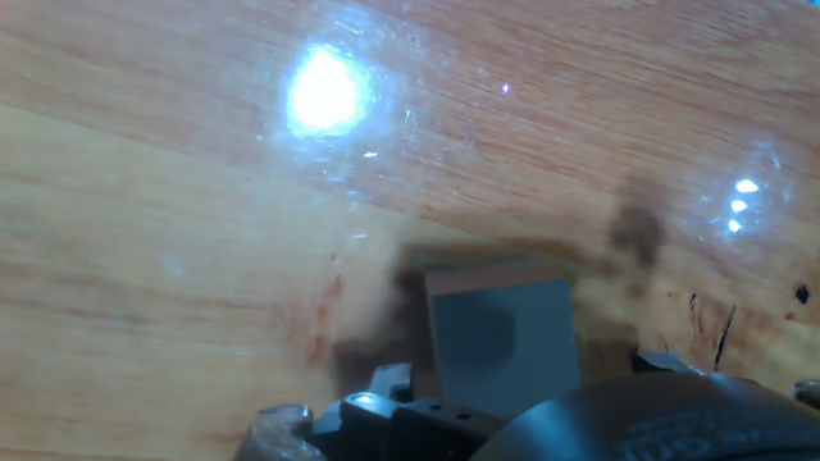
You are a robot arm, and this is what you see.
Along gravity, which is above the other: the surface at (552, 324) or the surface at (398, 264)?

the surface at (552, 324)

